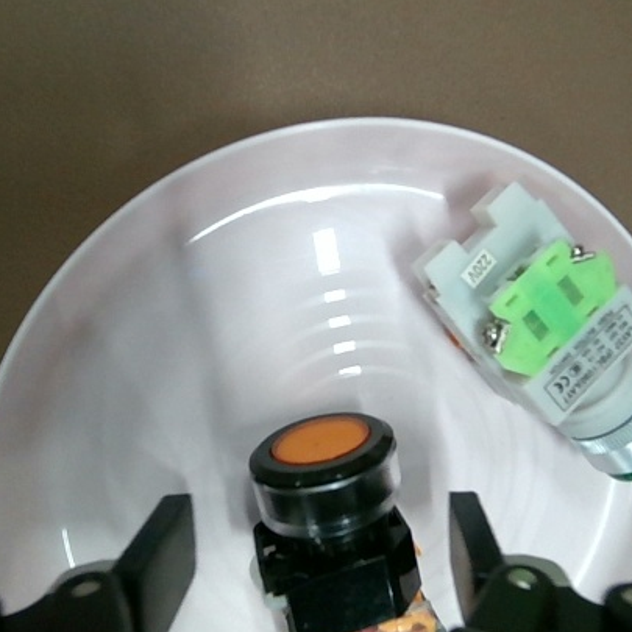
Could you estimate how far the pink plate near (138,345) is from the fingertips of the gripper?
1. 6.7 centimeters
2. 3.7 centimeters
1
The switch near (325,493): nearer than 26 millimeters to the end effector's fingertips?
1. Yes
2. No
2
